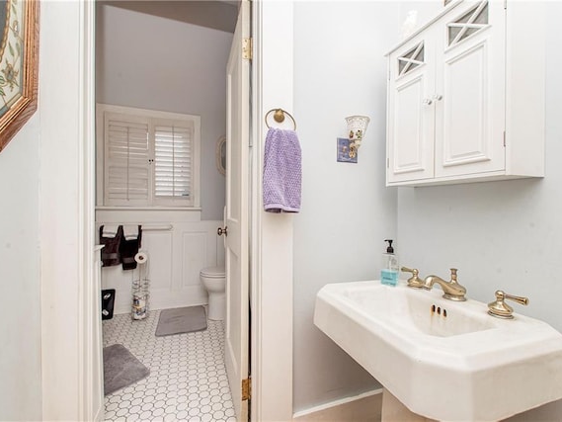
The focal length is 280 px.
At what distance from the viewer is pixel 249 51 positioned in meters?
1.32

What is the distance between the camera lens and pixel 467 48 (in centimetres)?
94

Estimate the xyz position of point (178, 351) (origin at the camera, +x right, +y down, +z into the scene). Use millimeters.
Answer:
(-733, 1006, 2049)

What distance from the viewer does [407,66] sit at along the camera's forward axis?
3.90 feet

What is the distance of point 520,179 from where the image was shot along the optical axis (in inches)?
36.8

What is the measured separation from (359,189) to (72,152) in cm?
118

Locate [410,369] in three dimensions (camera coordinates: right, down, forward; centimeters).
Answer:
(31, 37, 66)

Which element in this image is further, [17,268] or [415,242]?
[415,242]

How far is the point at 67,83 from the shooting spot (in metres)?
1.01

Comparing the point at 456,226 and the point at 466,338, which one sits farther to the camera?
the point at 456,226

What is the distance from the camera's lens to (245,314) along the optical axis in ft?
4.34

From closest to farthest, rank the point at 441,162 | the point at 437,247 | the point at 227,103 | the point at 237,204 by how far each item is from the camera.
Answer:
the point at 441,162 → the point at 437,247 → the point at 237,204 → the point at 227,103

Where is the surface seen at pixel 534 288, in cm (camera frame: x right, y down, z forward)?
(83, 25, 91)

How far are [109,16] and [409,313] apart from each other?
11.3ft

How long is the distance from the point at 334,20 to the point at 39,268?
1.57 meters

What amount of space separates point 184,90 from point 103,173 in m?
1.14

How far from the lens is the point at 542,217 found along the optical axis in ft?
2.89

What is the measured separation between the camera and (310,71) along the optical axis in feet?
4.22

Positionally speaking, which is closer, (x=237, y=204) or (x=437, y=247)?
(x=437, y=247)

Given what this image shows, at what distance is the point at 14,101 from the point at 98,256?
0.65 meters

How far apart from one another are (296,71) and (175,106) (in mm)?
2067

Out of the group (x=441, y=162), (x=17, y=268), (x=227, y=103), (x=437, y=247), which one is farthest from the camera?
(x=227, y=103)

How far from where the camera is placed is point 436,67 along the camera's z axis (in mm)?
1054
